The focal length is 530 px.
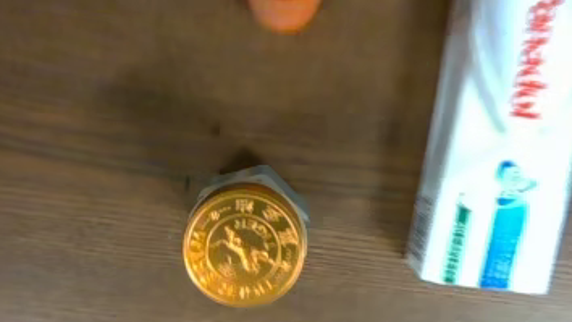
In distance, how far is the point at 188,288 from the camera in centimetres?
22.0

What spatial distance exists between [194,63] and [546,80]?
0.132 meters

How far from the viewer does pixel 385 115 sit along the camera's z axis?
0.696 ft

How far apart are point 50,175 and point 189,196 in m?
0.055

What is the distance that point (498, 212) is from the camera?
0.625 ft

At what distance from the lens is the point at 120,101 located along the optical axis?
0.211 m

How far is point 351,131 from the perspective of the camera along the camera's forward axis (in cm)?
21.3

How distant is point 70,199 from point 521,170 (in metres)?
0.176

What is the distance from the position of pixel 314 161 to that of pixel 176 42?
0.070 m

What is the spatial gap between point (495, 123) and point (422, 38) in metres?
0.047

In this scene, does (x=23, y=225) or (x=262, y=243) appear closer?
(x=262, y=243)

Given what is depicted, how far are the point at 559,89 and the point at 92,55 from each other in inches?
6.89

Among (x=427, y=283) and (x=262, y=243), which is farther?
(x=427, y=283)

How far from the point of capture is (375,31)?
0.684 feet

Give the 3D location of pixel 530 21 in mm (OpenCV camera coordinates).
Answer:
(86, -49, 182)

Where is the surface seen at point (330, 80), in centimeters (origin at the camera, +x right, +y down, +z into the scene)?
(1.8, -3.2, 21.1)

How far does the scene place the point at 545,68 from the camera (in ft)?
0.603

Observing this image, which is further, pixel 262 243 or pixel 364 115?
pixel 364 115

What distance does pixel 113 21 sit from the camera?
0.683 ft

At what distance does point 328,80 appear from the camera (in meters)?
0.211

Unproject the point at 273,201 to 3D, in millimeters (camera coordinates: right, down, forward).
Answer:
(-3, 13, 165)
